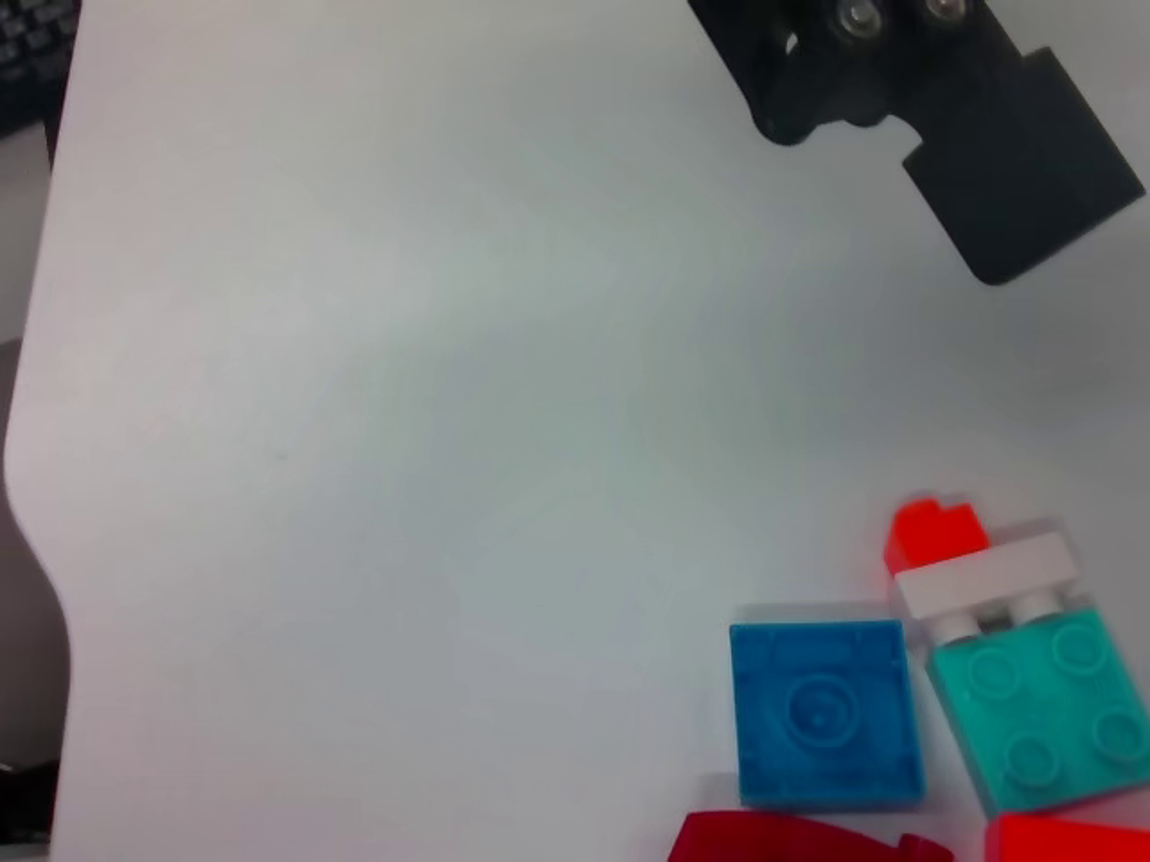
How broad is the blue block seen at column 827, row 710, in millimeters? approximately 31 mm
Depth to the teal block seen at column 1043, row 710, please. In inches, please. approximately 7.6 in
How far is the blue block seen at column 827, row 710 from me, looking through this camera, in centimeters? approximately 19.7 cm
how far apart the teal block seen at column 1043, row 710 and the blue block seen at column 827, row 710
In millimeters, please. approximately 37 mm
